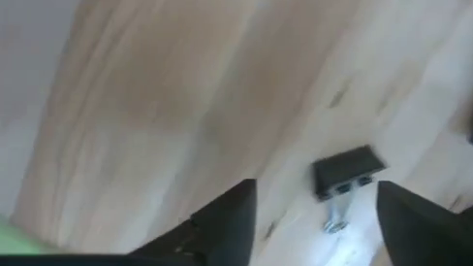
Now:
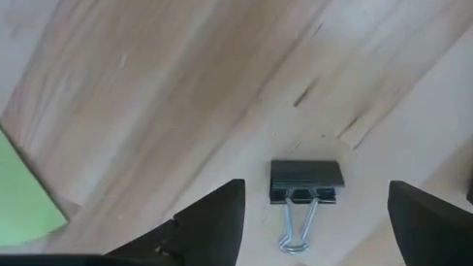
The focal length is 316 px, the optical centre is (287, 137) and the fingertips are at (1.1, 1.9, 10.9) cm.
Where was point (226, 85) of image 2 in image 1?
[264, 107]
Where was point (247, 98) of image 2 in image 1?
[288, 112]
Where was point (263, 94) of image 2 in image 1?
[300, 105]
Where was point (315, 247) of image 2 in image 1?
[354, 220]
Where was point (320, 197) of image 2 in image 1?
[359, 183]
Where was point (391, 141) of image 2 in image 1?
[414, 110]
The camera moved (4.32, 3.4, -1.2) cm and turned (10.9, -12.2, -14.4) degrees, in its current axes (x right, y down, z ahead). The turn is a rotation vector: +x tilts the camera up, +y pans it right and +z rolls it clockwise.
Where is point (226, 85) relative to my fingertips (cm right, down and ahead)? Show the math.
In image 1: (264, 107)
Lens distortion: small
With the camera's turn undone = (264, 107) rotated by (-10.9, 12.2, 14.4) degrees = (332, 171)
Disparity in x = 332 − 226 = 106 px
Pixels from centre = 332 − 287 = 45 px
Depth = (focal length × move right − pixels from centre × move ahead) / disparity = (316 × 4.32 − 45 × (-1.2)) / 106 = (1365.12 − (-54)) / 106 = 1419.12 / 106 = 13.4 cm
Right of the camera = (x − centre x) × depth / focal length = (226 − 287) × 13.4 / 316 = -2.6 cm
Down from the camera = (y − centre y) × depth / focal length = (85 − 137) × 13.4 / 316 = -2.2 cm
Offset = (right, down, depth) − fingertips = (-2.6, -2.2, 13.4) − (1.1, 1.9, 10.9) = (-3.7, -4.1, 2.5) cm
Would closing now pinch that exact spot? no
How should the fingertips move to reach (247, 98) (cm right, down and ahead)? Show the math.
In image 1: (288, 112)
Lens distortion: small
With the camera's turn undone = (288, 112) rotated by (-10.9, 12.2, 14.4) degrees = (355, 182)
Disparity in x = 355 − 247 = 108 px
Pixels from centre = 355 − 287 = 68 px
Depth = (focal length × move right − pixels from centre × move ahead) / disparity = (316 × 4.32 − 68 × (-1.2)) / 108 = (1365.12 − (-81.6)) / 108 = 1446.72 / 108 = 13.4 cm
Right of the camera = (x − centre x) × depth / focal length = (247 − 287) × 13.4 / 316 = -1.7 cm
Down from the camera = (y − centre y) × depth / focal length = (98 − 137) × 13.4 / 316 = -1.7 cm
Offset = (right, down, depth) − fingertips = (-1.7, -1.7, 13.4) − (1.1, 1.9, 10.9) = (-2.8, -3.6, 2.5) cm
Would closing now pinch that exact spot? no
